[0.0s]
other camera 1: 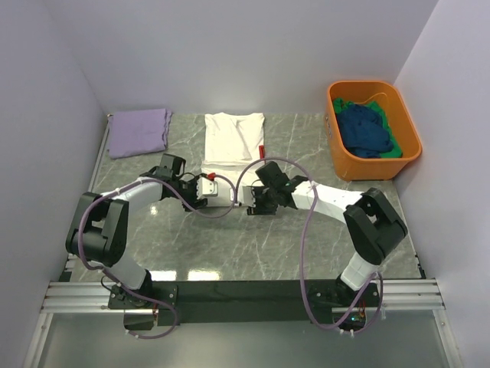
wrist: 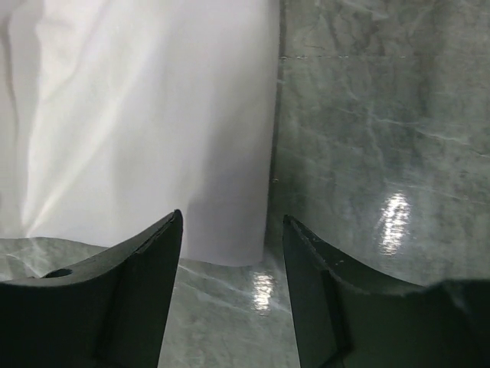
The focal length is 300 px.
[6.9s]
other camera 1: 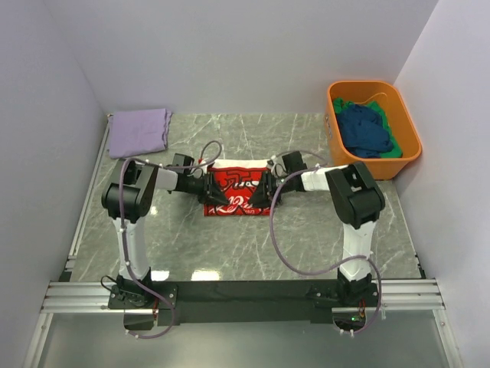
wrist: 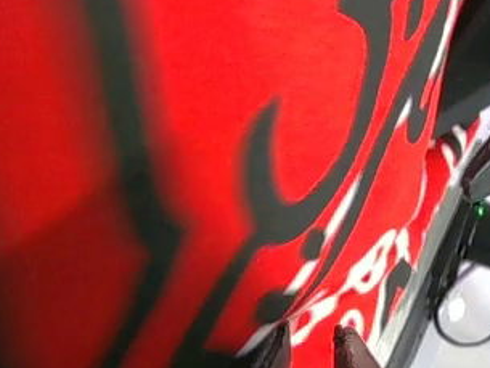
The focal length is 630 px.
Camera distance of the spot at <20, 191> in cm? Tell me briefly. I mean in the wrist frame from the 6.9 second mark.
7.6 centimetres.

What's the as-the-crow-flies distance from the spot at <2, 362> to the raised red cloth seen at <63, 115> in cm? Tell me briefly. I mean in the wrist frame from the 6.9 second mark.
Estimated: 3.2 centimetres.

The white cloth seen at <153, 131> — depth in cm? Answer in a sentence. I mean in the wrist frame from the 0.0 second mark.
I'd estimate 18.3 centimetres.

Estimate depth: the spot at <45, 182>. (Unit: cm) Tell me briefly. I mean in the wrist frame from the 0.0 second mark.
Depth: 20.9 centimetres.

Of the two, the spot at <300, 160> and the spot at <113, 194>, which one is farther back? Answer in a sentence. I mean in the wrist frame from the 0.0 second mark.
The farther one is the spot at <113, 194>.

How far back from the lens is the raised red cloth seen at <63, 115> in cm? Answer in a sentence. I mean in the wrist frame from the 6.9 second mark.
The camera is 7.8 centimetres from the raised red cloth seen at <63, 115>.

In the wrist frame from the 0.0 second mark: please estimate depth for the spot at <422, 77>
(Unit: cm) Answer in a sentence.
It's about 15.7 centimetres away.

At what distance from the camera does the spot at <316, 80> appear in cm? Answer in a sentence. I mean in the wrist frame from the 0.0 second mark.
I'd estimate 16.8 centimetres.

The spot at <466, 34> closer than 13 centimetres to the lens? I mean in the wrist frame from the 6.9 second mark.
No.

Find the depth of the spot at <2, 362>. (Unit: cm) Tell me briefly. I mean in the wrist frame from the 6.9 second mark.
Close to 8.1 centimetres.

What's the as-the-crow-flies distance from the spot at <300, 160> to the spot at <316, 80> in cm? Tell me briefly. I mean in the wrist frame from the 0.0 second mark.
approx 4.5 centimetres

